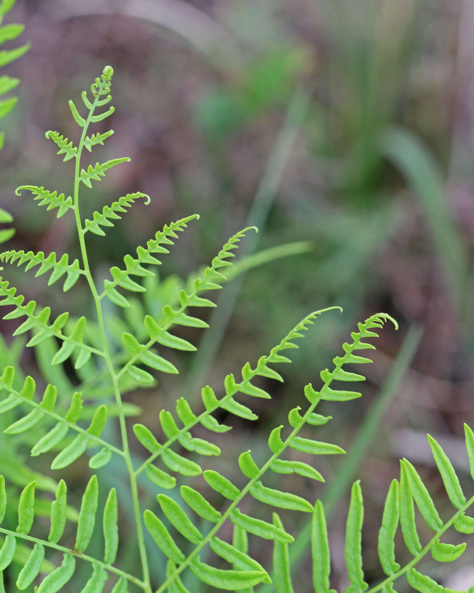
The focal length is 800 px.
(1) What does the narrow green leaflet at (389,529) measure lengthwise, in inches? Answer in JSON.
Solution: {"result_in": 0.8}
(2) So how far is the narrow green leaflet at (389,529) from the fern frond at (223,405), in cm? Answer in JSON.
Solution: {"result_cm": 4.7}
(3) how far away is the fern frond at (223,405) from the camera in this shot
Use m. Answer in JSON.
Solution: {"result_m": 0.184}
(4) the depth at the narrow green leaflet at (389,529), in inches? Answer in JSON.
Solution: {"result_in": 7.2}
